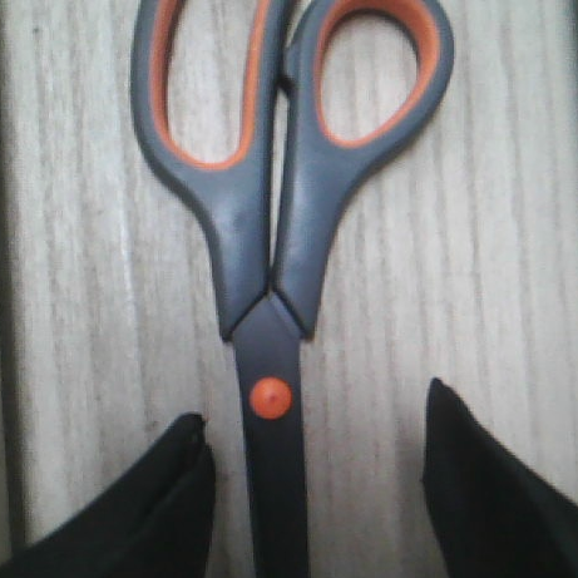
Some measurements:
Compute the depth of the scissors in camera coordinates. 151 millimetres
How far left or right should I steer the arm to line up with the scissors? Left 14 millimetres
Work out whether, in its camera frame, the gripper shifts up or down to point straight at the scissors. Up
